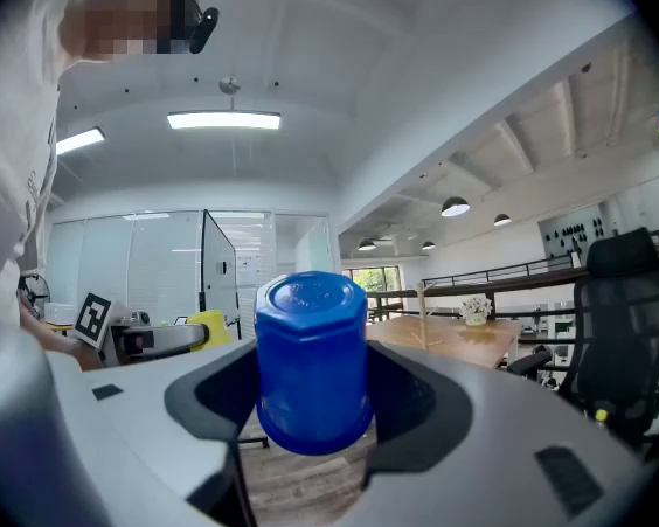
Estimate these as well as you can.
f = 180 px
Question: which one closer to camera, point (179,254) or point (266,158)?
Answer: point (179,254)

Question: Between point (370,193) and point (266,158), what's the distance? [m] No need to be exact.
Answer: about 2.1 m

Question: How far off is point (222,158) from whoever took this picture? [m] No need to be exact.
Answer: about 2.5 m

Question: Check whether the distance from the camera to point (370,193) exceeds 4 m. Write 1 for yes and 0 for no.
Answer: 0

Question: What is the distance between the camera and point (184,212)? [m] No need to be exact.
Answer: about 2.2 m

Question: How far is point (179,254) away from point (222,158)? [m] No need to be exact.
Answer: about 1.8 m

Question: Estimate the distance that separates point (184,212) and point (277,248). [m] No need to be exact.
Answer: about 1.6 m

